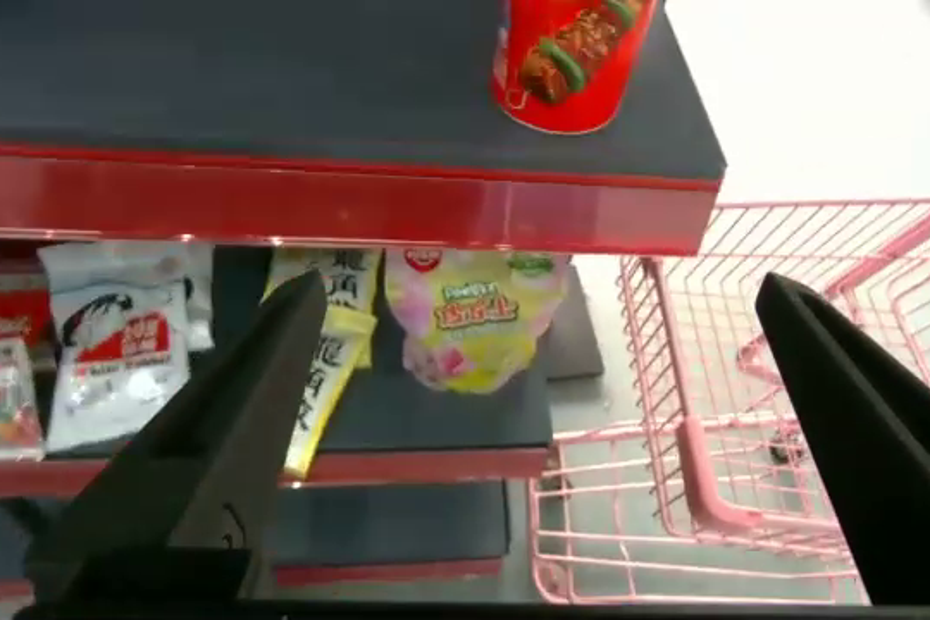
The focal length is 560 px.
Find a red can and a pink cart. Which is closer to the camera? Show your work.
Red can: at (570, 50), depth: about 23.4 cm
Pink cart: at (701, 476), depth: about 43.1 cm
Compare the depths: 23.4 < 43.1
Answer: red can
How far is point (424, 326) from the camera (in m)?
0.571
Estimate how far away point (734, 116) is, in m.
1.718
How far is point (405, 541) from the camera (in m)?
0.920
